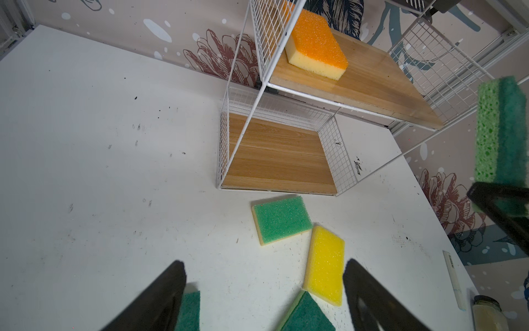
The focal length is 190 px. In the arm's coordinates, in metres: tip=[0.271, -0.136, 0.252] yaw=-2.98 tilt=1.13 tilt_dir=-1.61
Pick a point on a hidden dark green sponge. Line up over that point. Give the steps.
Hidden dark green sponge: at (190, 306)
Where the gripper would land: (200, 292)
Offset right in the picture ~ -0.011 m
Offset up in the picture ~ -0.014 m
Picture right, in the arm's axes = (cos(yaw), sin(yaw)) = (cos(-2.98), sin(-2.98)) = (-0.987, -0.161)
Picture up, in the arm's axes = (-sin(yaw), cos(yaw)) = (0.161, -0.987)
Move = offset right * picture right + offset up * picture up = -0.011 * (-0.987, -0.161) + (-0.014) * (0.161, -0.987) = (0.009, 0.016) m
Goal = tip + move = (0.271, -0.136) + (0.009, 0.016) = (0.280, -0.120) m
Distance to move = sqrt(0.009**2 + 0.016**2) = 0.018 m
Lined up before the move (within 0.02 m)? 0.018 < 0.02, so yes
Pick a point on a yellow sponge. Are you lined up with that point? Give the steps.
Yellow sponge: at (324, 271)
Where the gripper would land: (200, 292)
Offset right in the picture ~ 0.216 m
Offset up in the picture ~ 0.031 m
Picture right, in the arm's axes = (cos(yaw), sin(yaw)) = (cos(-2.98), sin(-2.98)) = (-0.987, -0.161)
Picture up, in the arm's axes = (-sin(yaw), cos(yaw)) = (0.161, -0.987)
Move = offset right * picture right + offset up * picture up = 0.216 * (-0.987, -0.161) + 0.031 * (0.161, -0.987) = (-0.208, -0.065) m
Goal = tip + move = (0.271, -0.136) + (-0.208, -0.065) = (0.063, -0.201) m
Distance to move = sqrt((-0.208)**2 + (-0.065)**2) = 0.218 m
Lined up (within 0.02 m)? 0.218 >= 0.02, so no
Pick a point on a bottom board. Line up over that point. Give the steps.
Bottom board: at (280, 161)
Where the gripper would land: (200, 292)
Offset right in the picture ~ 0.141 m
Offset up in the picture ~ 0.248 m
Picture right, in the arm's axes = (cos(yaw), sin(yaw)) = (cos(-2.98), sin(-2.98)) = (-0.987, -0.161)
Picture up, in the arm's axes = (-sin(yaw), cos(yaw)) = (0.161, -0.987)
Move = offset right * picture right + offset up * picture up = 0.141 * (-0.987, -0.161) + 0.248 * (0.161, -0.987) = (-0.099, -0.267) m
Goal = tip + move = (0.271, -0.136) + (-0.099, -0.267) = (0.172, -0.403) m
Distance to move = sqrt((-0.099)**2 + (-0.267)**2) = 0.285 m
Lined up before the move (within 0.02 m)? 0.285 >= 0.02, so no
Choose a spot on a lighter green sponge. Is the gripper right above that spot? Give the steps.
Lighter green sponge: at (281, 219)
Where the gripper would land: (200, 292)
Offset right in the picture ~ 0.135 m
Offset up in the picture ~ 0.113 m
Picture right, in the arm's axes = (cos(yaw), sin(yaw)) = (cos(-2.98), sin(-2.98)) = (-0.987, -0.161)
Picture up, in the arm's axes = (-sin(yaw), cos(yaw)) = (0.161, -0.987)
Move = offset right * picture right + offset up * picture up = 0.135 * (-0.987, -0.161) + 0.113 * (0.161, -0.987) = (-0.115, -0.133) m
Goal = tip + move = (0.271, -0.136) + (-0.115, -0.133) = (0.156, -0.269) m
Distance to move = sqrt((-0.115)**2 + (-0.133)**2) = 0.176 m
Lined up (within 0.02 m)? 0.176 >= 0.02, so no
